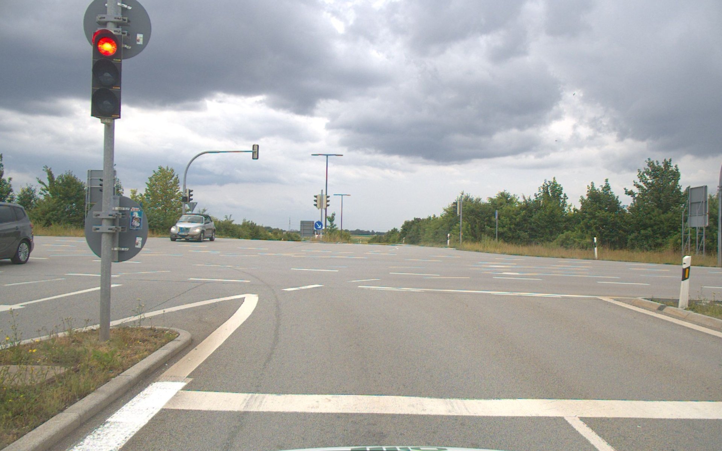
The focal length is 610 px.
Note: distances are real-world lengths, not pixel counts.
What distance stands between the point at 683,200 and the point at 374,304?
35.8m

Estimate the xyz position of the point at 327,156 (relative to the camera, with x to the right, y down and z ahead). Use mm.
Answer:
(-3149, -5048, 48964)

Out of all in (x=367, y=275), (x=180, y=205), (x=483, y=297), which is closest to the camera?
(x=483, y=297)

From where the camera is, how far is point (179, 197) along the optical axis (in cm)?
4902

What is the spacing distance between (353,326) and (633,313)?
5400 millimetres

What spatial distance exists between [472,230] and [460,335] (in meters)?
40.8

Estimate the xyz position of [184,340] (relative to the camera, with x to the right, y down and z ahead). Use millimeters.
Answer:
(-2144, 1329, 7132)

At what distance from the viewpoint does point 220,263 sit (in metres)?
19.0

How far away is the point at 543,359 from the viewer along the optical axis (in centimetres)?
704

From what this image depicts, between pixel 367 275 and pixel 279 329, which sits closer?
pixel 279 329

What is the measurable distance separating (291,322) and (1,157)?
141 feet

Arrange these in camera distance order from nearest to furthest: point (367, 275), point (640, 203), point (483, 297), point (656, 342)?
point (656, 342)
point (483, 297)
point (367, 275)
point (640, 203)

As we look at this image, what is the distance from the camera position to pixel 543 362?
689 cm

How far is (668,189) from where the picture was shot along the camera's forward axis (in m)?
41.3

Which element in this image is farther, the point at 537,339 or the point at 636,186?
the point at 636,186

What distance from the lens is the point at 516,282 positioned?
1630cm

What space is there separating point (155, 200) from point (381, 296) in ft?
133

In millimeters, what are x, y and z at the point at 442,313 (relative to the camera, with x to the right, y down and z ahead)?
(1302, 1511, 10473)

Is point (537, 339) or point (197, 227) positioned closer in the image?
point (537, 339)

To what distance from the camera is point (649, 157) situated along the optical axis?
43315 millimetres

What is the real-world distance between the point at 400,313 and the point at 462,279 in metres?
6.70

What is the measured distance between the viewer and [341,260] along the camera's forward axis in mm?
22723

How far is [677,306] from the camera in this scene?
492 inches
